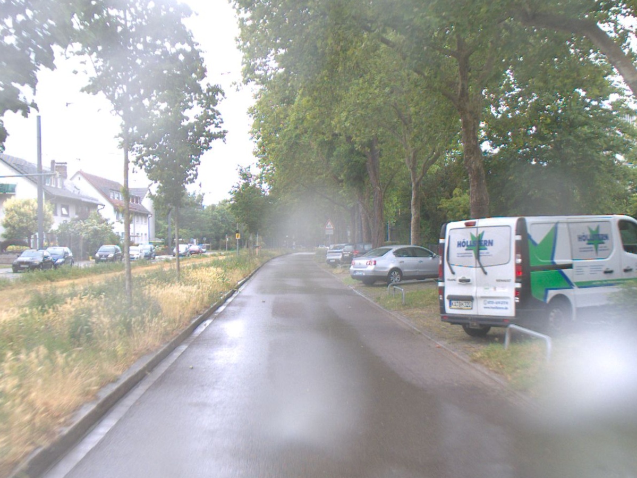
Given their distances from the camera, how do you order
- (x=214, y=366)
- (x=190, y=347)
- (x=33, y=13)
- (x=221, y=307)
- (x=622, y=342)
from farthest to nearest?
(x=221, y=307) > (x=190, y=347) > (x=622, y=342) > (x=214, y=366) > (x=33, y=13)

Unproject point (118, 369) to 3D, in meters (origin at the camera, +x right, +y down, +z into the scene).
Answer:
(-2.24, 1.39, 9.53)

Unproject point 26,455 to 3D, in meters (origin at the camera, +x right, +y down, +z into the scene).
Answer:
(-1.90, 1.34, 5.53)

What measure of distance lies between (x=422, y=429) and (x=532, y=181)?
26341mm

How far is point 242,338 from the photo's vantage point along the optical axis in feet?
45.5

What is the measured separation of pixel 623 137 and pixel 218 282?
16458mm

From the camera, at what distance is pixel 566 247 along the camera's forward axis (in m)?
13.8

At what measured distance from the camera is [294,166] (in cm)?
6150

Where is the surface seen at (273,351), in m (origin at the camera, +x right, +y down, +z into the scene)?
(-0.67, 1.58, 12.63)

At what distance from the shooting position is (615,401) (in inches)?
305

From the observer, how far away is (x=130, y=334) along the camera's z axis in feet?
39.9

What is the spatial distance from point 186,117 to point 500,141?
17.7 m

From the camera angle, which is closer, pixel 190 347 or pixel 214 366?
pixel 214 366

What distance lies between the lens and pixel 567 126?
3251 centimetres

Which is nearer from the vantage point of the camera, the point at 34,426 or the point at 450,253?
the point at 34,426

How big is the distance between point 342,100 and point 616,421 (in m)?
22.9

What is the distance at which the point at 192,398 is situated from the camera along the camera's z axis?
28.5 ft

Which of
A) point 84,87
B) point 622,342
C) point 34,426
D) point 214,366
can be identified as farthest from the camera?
point 84,87

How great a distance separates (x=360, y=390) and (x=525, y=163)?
25.3 metres

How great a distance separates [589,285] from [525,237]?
5.28 ft

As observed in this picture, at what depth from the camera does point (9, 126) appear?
24.4 ft

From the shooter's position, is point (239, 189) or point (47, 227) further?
point (47, 227)

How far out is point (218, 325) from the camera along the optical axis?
652 inches
